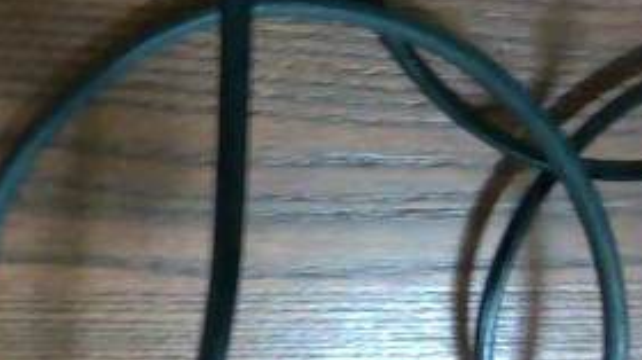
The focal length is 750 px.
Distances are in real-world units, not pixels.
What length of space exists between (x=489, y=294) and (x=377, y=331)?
2.2cm

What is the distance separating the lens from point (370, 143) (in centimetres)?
13.6

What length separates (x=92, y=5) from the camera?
0.386 ft

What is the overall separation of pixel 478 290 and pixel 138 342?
6.5cm

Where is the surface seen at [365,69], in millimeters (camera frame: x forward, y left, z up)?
(133, -7, 19)

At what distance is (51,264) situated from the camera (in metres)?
0.125

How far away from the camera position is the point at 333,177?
5.33 inches

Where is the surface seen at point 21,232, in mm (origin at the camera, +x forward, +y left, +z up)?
(122, 51, -9)

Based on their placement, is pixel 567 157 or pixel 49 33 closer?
pixel 49 33

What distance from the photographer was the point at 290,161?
0.133m

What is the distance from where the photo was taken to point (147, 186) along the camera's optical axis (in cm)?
12.6

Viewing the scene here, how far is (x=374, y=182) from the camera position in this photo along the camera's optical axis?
0.138m

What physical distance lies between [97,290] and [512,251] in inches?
3.03

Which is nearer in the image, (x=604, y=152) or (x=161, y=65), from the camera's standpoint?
(x=161, y=65)

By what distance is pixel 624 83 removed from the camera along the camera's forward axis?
0.146 m

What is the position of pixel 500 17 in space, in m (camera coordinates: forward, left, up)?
(0.137, -0.030, 0.027)

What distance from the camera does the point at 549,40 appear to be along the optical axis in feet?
0.460

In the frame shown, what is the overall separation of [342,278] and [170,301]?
0.032m

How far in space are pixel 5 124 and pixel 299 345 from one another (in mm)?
67

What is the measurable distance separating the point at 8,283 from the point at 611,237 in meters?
0.108

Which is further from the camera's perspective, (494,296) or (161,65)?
(494,296)
